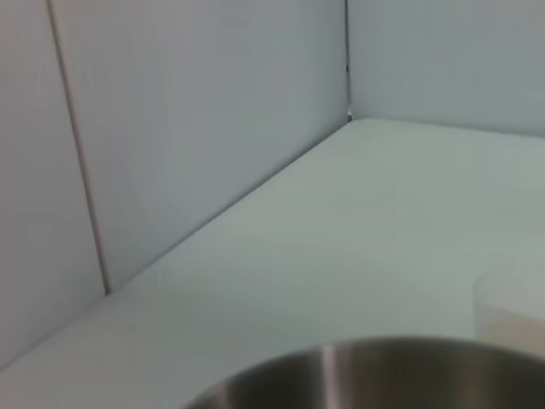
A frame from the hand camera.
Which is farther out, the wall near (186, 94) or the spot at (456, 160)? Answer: The spot at (456, 160)
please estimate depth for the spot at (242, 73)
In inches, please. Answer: 27.6in
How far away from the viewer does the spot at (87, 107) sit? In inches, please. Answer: 21.7in
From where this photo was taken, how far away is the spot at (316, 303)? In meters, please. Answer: 0.586m
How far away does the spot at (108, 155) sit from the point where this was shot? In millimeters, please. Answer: 576mm
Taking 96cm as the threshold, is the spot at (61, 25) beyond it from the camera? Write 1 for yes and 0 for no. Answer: 0
